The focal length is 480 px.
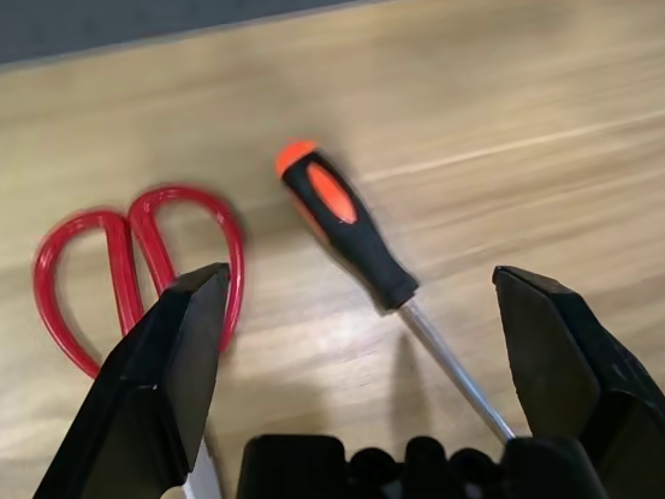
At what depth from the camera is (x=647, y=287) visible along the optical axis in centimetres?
21.5

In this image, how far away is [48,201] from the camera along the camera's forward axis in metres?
0.218

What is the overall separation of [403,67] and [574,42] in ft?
0.301

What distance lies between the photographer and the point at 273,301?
0.209 meters

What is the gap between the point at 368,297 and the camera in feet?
0.690

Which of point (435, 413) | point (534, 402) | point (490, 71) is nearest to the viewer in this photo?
point (534, 402)

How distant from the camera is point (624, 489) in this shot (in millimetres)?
77

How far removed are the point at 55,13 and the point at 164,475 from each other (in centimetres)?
20.6

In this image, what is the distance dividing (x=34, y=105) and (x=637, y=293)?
29.8 centimetres

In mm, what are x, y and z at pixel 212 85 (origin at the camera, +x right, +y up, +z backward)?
(-59, 81, -234)

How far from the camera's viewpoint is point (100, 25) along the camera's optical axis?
217mm

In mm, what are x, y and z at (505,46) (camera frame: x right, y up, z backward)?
(89, 105, -244)

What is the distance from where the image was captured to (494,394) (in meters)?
0.201

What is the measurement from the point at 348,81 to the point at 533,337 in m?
0.173

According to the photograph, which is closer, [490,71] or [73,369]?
[73,369]

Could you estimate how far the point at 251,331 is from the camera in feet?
0.675

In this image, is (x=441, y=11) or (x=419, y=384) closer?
(x=419, y=384)

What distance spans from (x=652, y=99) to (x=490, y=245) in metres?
0.119

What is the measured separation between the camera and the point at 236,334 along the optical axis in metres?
0.205

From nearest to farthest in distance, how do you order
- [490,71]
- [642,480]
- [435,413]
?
1. [642,480]
2. [435,413]
3. [490,71]

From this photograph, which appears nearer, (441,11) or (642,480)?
(642,480)

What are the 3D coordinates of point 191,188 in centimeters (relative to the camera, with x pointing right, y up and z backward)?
(-6.4, 2.8, -21.6)

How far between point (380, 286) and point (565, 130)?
125mm
